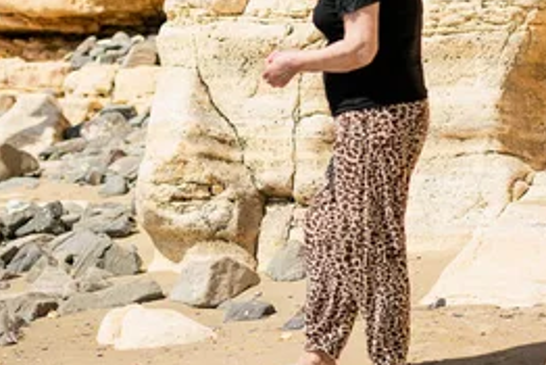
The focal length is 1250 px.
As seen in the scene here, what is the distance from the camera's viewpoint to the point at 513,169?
258 inches

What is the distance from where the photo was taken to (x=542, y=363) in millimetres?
4298

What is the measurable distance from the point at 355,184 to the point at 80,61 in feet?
34.4

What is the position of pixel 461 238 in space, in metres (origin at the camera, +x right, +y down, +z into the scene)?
(0.93, 0.28, 6.39)

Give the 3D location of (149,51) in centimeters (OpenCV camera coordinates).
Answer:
(-131, -140, 1324)

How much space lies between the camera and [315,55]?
11.9 feet

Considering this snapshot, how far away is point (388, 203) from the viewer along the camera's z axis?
12.5ft

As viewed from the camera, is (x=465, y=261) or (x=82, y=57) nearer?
(x=465, y=261)

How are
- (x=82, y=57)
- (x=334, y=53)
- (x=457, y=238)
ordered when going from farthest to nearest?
(x=82, y=57) → (x=457, y=238) → (x=334, y=53)

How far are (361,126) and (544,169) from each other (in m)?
3.16

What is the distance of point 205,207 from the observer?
265 inches

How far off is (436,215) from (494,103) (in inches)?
25.7

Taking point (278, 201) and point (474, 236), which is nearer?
point (474, 236)

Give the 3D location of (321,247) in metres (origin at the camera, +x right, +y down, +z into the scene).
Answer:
(0.15, 0.20, 3.99)

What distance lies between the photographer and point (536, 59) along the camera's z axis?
22.1 ft

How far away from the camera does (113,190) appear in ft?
31.0

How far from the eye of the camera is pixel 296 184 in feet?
22.2

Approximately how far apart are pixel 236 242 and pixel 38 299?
1152 millimetres

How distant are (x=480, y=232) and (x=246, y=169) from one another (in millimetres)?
1557

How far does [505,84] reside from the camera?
260 inches

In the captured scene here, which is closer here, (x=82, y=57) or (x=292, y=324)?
(x=292, y=324)

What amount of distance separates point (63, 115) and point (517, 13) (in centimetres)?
672

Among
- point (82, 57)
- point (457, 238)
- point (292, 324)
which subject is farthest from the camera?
point (82, 57)
